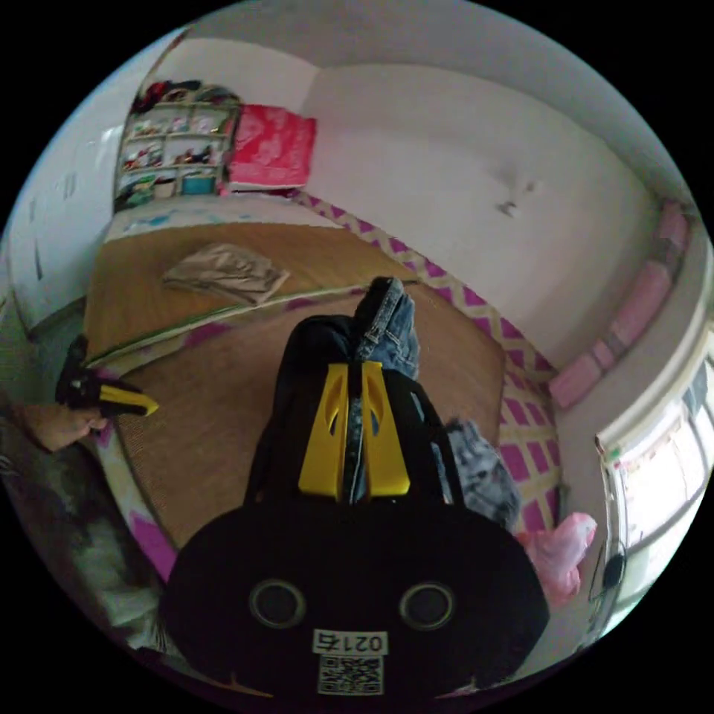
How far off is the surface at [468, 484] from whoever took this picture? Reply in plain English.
From where the picture was taken, the surface at [468, 484] is about 43.9 cm away.
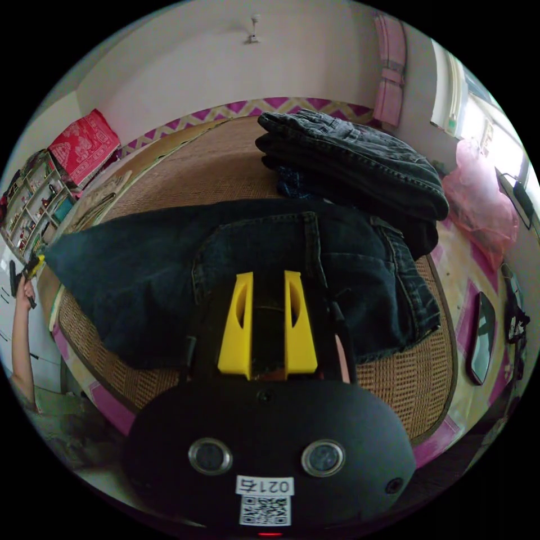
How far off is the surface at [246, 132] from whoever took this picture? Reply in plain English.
From where the picture was taken, the surface at [246, 132] is about 70.8 cm away.
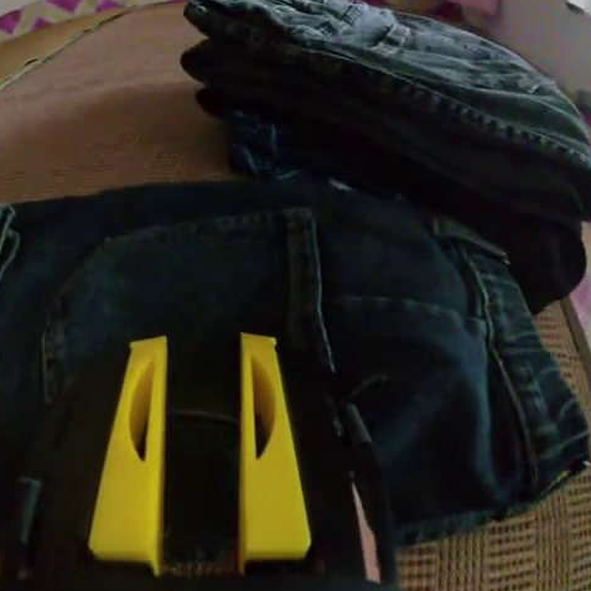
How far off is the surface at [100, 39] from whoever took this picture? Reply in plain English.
From where the picture was taken, the surface at [100, 39] is about 85.6 cm away.
